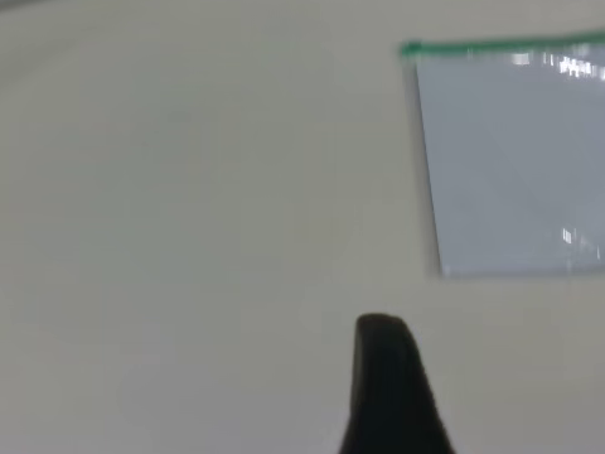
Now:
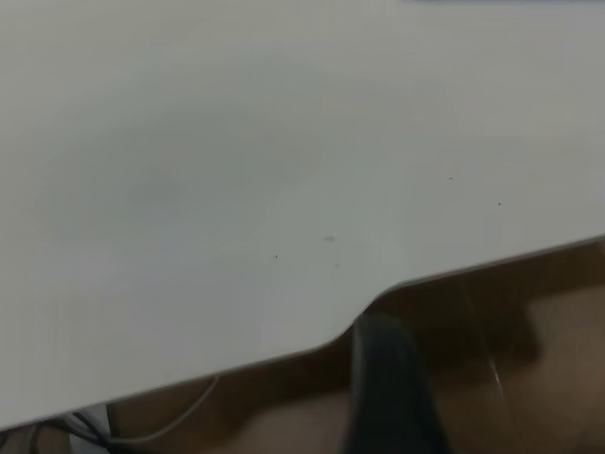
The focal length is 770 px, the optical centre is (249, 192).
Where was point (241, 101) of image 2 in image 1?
[303, 374]
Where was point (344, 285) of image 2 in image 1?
out of view
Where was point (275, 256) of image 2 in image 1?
out of view
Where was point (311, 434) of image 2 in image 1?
out of view
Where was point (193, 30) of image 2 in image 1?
[262, 314]
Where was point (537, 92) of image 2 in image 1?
[539, 357]
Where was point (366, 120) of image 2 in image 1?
hidden
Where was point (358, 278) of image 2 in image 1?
out of view
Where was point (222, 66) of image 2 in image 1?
[287, 344]
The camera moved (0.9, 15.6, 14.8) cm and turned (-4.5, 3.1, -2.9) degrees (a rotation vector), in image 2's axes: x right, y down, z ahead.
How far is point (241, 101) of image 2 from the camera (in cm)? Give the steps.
In image 1: (303, 374)
Lens distortion: small
Without the rotation = (303, 374) rotated by (4.5, -3.1, 2.9) degrees = (253, 312)
Disparity in y = 312 - 101 = 211 px
Pixels from centre = 312 - 192 = 120 px
Depth = (focal length * move down - pixels from centre * move ahead) / disparity = (770 * 15.6 - 120 * 14.8) / 211 = (12012 - 1776) / 211 = 10236 / 211 = 48.5 cm
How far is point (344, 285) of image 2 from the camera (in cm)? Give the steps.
In image 1: out of view, so can't triangulate
Depth ≈ 44.8 cm
